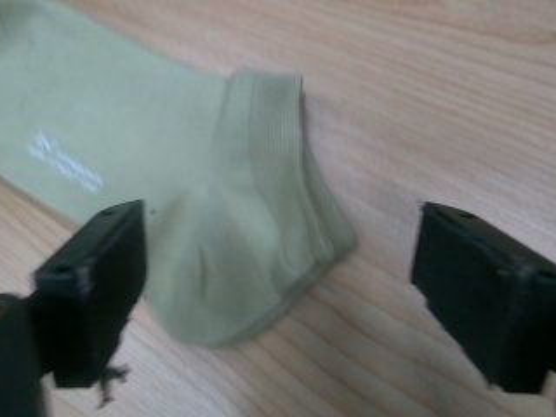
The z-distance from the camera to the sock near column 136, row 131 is 15.6 centimeters.
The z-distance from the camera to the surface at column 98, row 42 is 17.1 centimeters.
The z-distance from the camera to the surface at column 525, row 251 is 7.3 centimeters.
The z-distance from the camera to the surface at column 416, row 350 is 12.6 centimeters.
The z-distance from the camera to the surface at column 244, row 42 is 16.6 centimeters.
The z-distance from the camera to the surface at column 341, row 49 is 16.1 centimeters.
